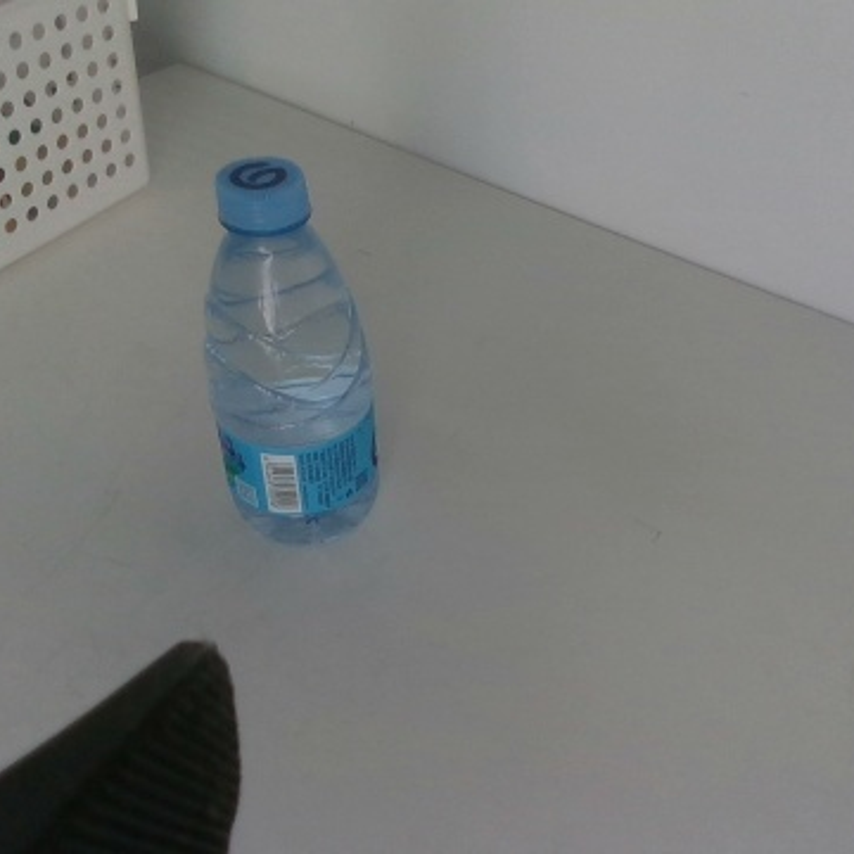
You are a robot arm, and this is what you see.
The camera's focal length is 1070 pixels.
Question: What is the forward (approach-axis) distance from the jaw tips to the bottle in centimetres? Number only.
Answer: 29.0

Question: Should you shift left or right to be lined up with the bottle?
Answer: left

